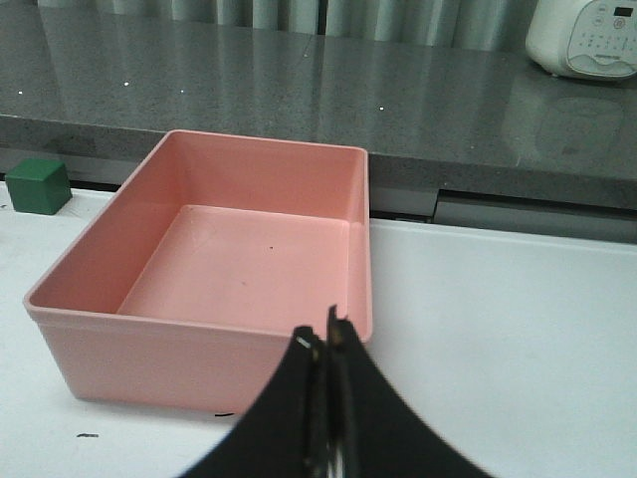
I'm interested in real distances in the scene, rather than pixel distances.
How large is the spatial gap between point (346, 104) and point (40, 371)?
531mm

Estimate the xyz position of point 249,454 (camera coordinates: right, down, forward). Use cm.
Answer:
(-0.9, 3.1, 6.7)

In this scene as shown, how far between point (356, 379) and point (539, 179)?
57.9cm

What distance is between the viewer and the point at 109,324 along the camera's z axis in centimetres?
33.1

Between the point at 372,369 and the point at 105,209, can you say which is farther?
the point at 105,209

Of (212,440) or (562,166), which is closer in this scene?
(212,440)

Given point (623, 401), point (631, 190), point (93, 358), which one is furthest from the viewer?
point (631, 190)

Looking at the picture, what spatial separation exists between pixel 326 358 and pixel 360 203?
41.6 cm

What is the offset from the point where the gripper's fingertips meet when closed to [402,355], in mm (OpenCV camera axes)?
(77, 86, 336)

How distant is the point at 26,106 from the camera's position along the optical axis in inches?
24.98

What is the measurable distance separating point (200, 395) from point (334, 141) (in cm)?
35.9

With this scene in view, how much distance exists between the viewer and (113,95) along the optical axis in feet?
2.27

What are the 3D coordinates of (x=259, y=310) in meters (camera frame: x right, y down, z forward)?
(-0.055, 0.081, 0.483)

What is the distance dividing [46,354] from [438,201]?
467 mm

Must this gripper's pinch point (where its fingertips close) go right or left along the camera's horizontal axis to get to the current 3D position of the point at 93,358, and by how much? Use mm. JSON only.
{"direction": "left", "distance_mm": 162}

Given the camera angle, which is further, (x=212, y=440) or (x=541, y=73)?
(x=541, y=73)

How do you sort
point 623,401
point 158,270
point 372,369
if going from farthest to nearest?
point 158,270 > point 623,401 > point 372,369

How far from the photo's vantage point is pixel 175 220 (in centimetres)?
60.1

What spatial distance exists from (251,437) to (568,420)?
419mm

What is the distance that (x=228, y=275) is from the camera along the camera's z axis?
0.52m

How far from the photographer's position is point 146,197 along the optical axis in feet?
1.70

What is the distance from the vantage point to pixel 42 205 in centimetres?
59.4

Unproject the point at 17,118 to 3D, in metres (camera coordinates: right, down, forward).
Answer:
(-0.365, -0.134, 0.606)

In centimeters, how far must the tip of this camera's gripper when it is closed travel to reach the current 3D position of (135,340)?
26.0

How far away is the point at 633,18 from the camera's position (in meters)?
0.85

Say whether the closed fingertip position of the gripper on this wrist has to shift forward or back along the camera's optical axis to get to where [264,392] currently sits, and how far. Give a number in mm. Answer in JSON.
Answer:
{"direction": "back", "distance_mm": 32}

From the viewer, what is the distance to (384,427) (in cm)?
7.3
